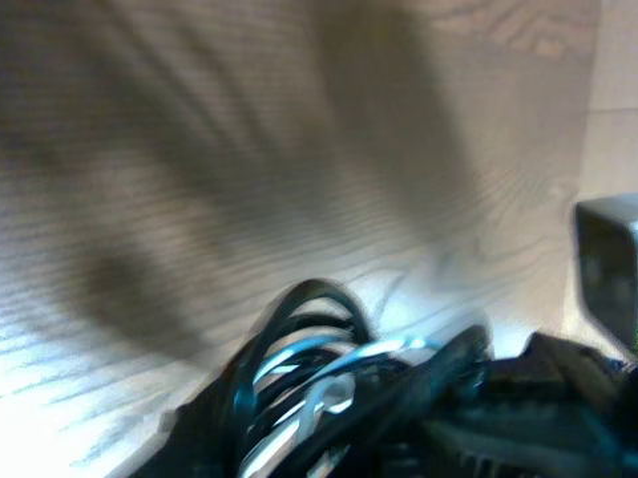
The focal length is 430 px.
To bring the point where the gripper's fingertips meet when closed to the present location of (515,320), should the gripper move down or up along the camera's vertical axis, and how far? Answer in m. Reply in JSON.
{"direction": "down", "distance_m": 0.076}

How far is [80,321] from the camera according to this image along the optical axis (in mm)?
162

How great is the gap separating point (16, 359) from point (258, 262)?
113 millimetres

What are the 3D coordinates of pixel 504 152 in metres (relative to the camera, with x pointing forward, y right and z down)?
(0.460, 0.195, -0.092)

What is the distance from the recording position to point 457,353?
144 mm

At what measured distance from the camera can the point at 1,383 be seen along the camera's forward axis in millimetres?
146

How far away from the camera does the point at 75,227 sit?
156 millimetres

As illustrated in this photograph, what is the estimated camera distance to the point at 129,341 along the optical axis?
17.9 cm

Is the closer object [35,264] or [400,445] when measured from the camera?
[400,445]

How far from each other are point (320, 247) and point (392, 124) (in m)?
0.104

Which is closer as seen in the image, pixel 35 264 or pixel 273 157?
pixel 35 264

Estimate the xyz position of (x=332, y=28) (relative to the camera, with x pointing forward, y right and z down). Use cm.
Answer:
(24.0, 0.7, -11.7)

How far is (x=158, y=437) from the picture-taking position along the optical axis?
197 millimetres

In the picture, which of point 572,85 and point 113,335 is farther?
point 572,85

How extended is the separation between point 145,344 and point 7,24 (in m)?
0.127

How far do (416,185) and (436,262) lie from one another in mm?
82

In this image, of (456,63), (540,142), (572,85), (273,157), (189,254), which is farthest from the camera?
(572,85)

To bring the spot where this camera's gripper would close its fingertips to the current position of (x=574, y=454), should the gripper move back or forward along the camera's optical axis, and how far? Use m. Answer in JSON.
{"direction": "forward", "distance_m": 0.018}

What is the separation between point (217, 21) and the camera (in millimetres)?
186

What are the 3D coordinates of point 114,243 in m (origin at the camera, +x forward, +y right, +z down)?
(0.168, -0.081, 0.002)

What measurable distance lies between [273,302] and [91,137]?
0.125 meters

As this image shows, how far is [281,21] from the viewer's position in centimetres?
21.2

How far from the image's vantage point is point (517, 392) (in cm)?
13.6

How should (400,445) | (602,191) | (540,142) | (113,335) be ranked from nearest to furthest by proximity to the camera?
(400,445), (113,335), (540,142), (602,191)

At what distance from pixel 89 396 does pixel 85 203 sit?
7.8 centimetres

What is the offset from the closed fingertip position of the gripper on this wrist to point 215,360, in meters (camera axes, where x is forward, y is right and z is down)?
(0.120, -0.048, 0.027)

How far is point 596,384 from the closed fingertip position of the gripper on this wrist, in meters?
0.102
